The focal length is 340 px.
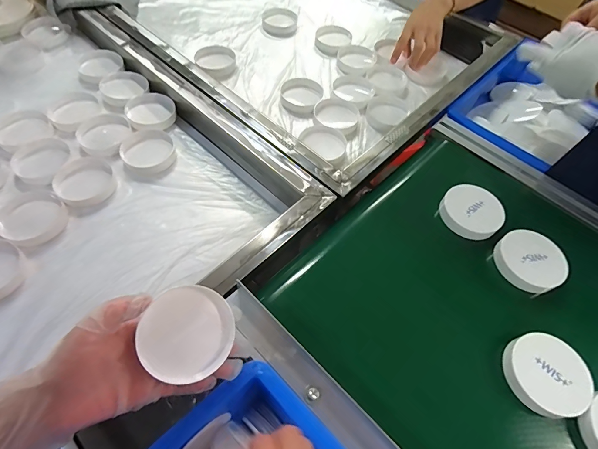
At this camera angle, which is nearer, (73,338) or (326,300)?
(73,338)

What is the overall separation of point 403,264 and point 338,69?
1.365 feet

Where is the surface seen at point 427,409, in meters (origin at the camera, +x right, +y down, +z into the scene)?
(0.156, 0.225, 0.420)

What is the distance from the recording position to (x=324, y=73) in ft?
2.172

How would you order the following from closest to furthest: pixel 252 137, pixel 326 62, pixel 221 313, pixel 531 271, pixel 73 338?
pixel 73 338, pixel 221 313, pixel 531 271, pixel 252 137, pixel 326 62

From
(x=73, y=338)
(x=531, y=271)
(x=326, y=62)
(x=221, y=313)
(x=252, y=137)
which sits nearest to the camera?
(x=73, y=338)

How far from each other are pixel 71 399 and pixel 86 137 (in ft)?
1.403

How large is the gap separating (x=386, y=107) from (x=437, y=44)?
7.43 inches

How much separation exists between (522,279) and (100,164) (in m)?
0.592

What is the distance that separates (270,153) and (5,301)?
1.218 ft

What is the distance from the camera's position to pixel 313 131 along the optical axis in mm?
566

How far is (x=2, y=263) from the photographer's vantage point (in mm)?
406

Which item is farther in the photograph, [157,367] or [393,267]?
[393,267]

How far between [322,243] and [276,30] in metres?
0.540

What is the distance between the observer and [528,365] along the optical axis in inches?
13.96

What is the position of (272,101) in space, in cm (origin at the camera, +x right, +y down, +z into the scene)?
(-4.6, -22.0, 61.2)

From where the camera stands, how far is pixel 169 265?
0.428 meters

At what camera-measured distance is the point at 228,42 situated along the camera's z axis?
70.8cm

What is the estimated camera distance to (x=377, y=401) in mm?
438

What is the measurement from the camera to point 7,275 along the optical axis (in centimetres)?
39.9

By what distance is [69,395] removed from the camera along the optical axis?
0.791ft

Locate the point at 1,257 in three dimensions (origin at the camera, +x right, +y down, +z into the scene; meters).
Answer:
(-0.361, 0.040, 0.411)

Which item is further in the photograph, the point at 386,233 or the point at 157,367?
the point at 386,233
